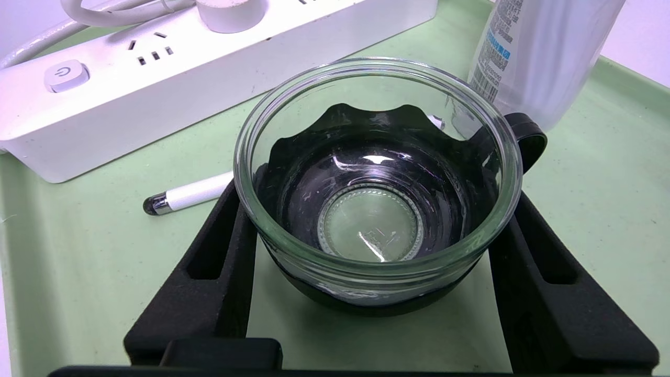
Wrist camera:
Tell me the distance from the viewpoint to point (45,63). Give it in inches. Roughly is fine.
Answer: 6 inches
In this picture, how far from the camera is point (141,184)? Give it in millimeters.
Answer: 153 millimeters
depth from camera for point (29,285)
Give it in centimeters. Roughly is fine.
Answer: 12 centimeters
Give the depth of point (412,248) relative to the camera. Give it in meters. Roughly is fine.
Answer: 0.12 meters
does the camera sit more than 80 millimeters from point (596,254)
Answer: yes
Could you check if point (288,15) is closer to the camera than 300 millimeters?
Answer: yes
